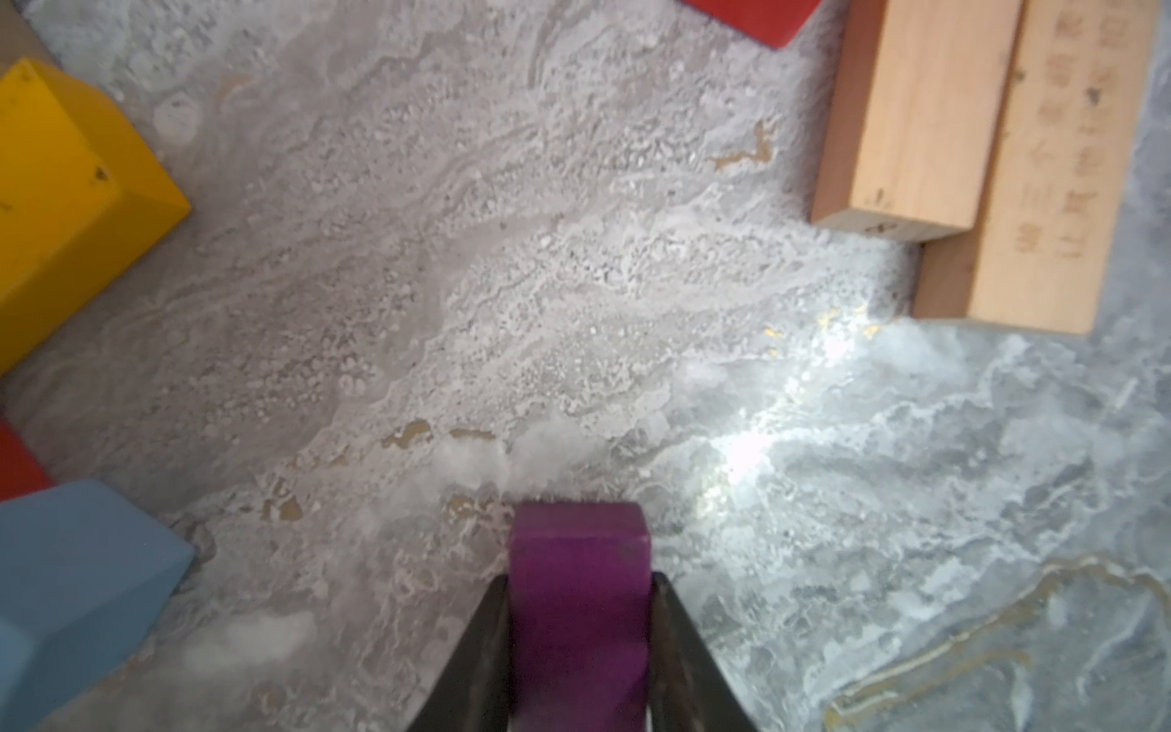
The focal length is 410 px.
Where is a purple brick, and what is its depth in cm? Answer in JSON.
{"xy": [579, 547], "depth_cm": 8.1}
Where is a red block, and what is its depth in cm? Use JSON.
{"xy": [774, 32], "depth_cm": 8.4}
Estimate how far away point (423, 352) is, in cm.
9.4
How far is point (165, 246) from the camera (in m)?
0.092
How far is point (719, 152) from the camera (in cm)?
9.1
